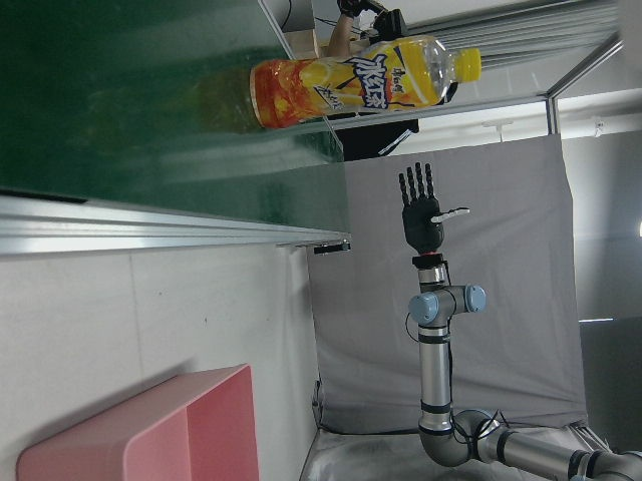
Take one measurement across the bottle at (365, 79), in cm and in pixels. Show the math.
Actual size ≈ 5.4 cm
Opposite edges: (362, 51), (370, 111)
Size in pixels = √((370 − 362)² + (111 − 51)²) = 61 px
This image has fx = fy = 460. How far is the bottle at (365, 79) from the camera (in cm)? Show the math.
Depth = focal length × actual size / size in pixels = 460 × 5.4 / 61 = 40.7 cm
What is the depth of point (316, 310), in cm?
172.6
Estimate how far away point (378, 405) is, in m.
1.69
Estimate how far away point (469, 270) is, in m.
1.64
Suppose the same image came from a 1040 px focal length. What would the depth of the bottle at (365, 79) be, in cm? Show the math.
Depth = focal length × actual size / size in pixels = 1040 × 5.4 / 61 = 92.1 cm
